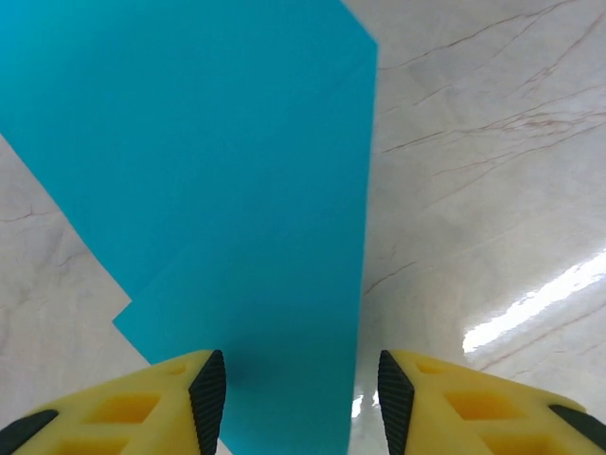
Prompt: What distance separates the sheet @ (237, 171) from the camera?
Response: About 11.7 cm

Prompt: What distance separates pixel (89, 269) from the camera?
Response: About 13.3 cm

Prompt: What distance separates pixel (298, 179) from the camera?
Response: About 11.4 cm

